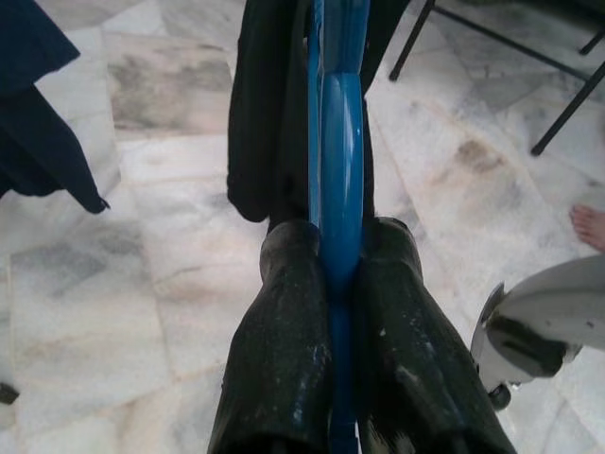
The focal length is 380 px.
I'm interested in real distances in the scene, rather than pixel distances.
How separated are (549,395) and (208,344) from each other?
2.249 ft

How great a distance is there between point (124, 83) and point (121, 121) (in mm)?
119

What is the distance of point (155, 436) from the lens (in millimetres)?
666

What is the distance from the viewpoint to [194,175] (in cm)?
86.8

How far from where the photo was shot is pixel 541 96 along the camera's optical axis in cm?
102.8

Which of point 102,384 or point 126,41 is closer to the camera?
point 102,384

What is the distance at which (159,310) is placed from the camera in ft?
2.435

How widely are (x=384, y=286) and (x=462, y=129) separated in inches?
40.24

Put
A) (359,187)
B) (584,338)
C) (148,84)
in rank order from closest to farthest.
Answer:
(359,187) → (584,338) → (148,84)

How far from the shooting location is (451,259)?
82.9cm

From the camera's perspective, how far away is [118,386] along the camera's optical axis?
0.683 metres

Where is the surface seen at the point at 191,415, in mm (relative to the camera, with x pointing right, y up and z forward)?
(-203, -340, 685)

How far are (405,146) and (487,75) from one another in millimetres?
358

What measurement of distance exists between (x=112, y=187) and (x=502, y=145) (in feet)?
3.113

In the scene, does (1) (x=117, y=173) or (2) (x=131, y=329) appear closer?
(2) (x=131, y=329)

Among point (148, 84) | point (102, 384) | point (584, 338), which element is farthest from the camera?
point (148, 84)

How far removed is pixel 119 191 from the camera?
0.840m

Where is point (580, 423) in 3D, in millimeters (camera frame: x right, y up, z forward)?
(541, -377, 732)

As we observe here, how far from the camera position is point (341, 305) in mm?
79

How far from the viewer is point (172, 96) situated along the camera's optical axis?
95.0 centimetres

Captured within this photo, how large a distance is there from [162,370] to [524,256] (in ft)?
2.612

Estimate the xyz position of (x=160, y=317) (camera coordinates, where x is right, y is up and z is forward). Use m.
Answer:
(-0.278, -0.172, 0.737)

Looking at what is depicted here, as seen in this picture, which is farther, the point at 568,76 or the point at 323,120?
the point at 568,76
